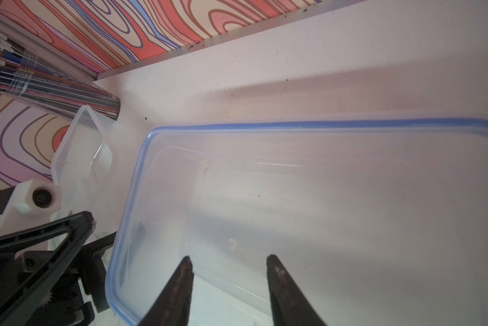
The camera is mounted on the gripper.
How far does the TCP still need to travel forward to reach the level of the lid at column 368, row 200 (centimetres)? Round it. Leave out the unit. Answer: 6
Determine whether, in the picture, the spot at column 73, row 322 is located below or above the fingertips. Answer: Below
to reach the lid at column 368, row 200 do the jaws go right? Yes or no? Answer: Yes
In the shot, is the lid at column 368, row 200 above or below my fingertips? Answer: Above
